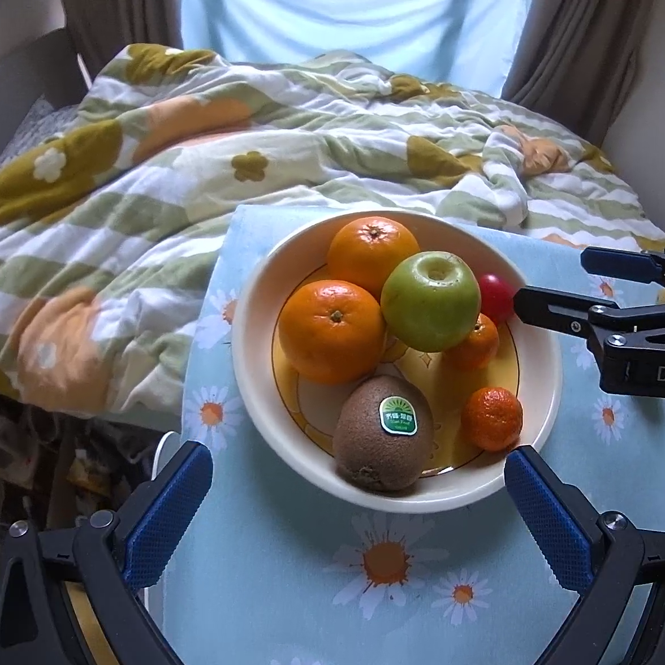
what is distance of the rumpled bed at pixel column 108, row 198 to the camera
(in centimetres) About 45.0 centimetres.
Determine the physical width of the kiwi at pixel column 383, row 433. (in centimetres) About 4.7 centimetres.
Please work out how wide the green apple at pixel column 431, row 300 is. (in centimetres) About 5.0 centimetres.
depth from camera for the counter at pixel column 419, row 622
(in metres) About 0.147 metres.
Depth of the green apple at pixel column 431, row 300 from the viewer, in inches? About 6.3 inches.
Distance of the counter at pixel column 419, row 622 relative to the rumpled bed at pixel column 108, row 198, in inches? About 27.3 inches.
